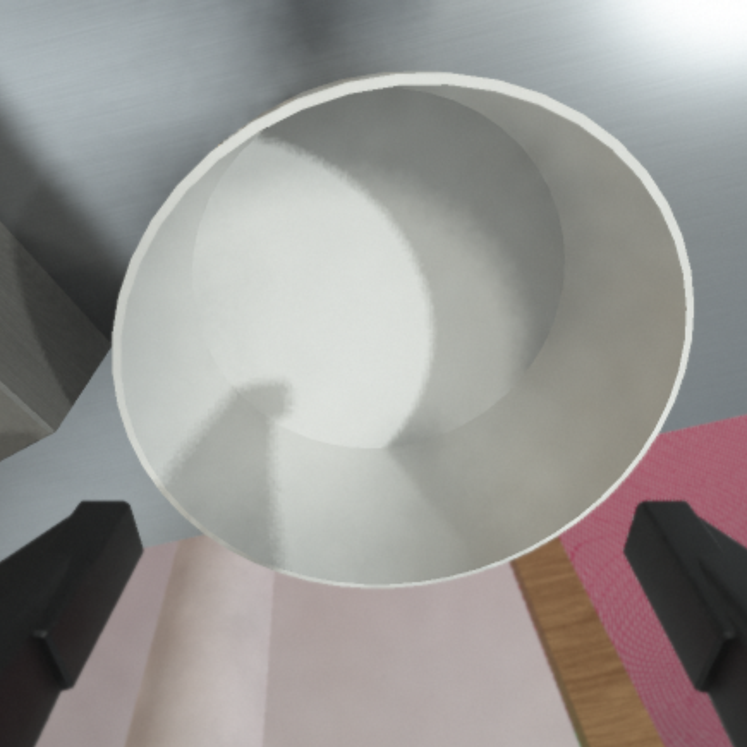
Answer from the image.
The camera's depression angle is 60°.
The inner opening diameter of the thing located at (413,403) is 10.8 cm.
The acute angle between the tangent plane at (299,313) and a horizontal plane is 0°.
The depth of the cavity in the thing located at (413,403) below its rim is 5.2 cm.
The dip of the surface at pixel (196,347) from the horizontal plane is 83°.
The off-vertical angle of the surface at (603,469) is 1°.
